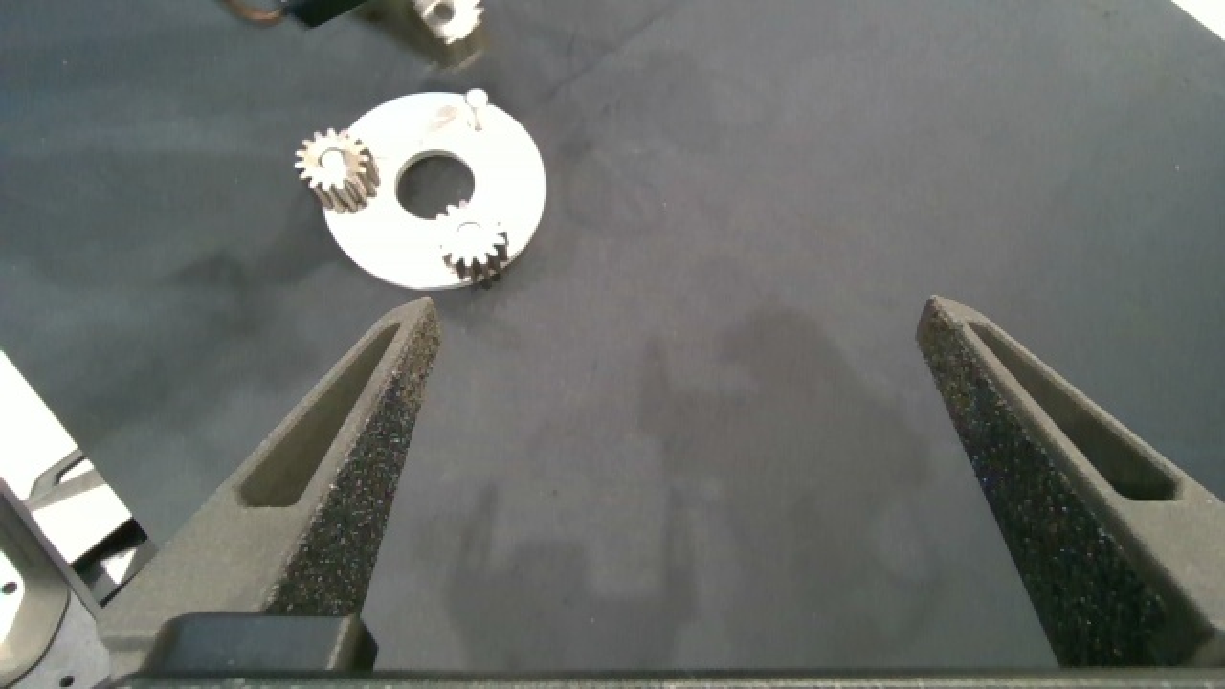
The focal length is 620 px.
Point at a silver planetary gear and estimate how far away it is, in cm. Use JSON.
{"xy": [337, 165], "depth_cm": 37.3}
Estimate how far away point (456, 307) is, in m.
0.379
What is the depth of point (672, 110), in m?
0.431
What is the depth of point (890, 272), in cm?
41.0
